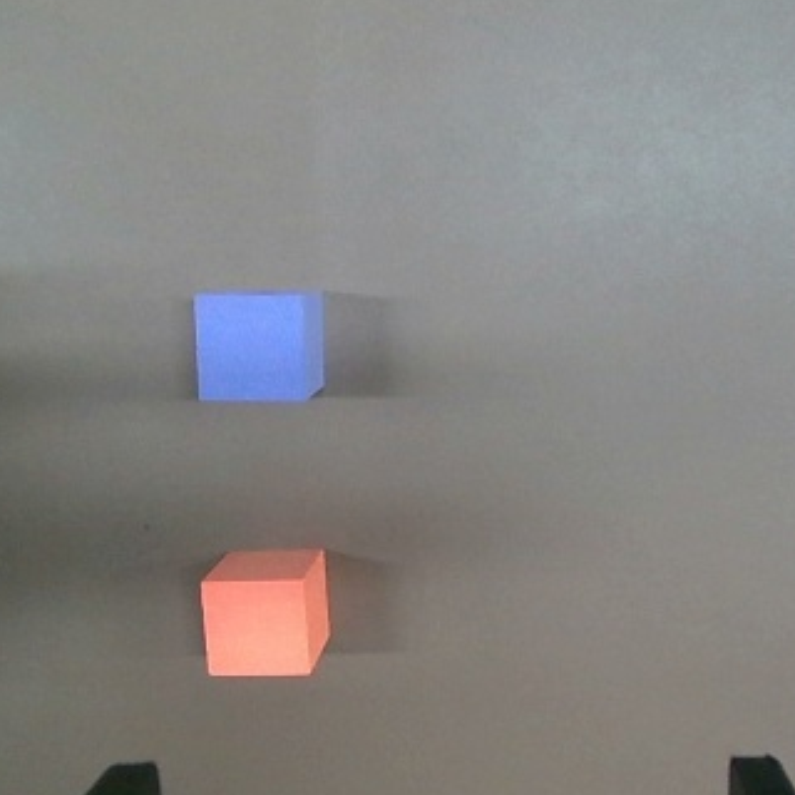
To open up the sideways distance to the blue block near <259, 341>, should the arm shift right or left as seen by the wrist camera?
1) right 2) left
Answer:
1
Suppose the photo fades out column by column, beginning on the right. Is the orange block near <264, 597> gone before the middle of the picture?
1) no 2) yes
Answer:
1
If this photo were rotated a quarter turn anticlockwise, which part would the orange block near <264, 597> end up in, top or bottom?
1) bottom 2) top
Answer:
1
